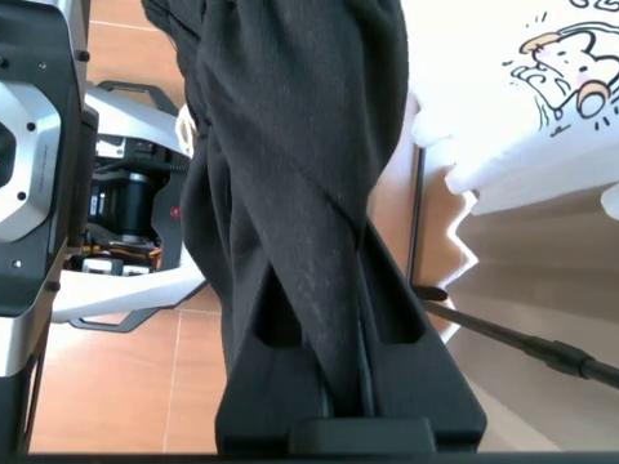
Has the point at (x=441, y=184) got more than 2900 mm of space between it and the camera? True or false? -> false
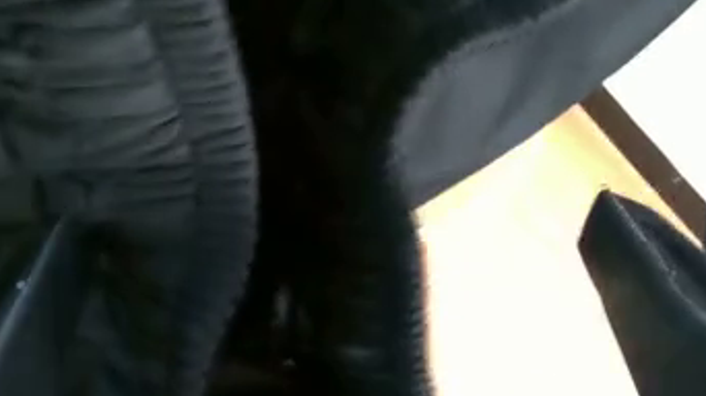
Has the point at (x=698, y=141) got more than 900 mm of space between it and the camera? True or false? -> true
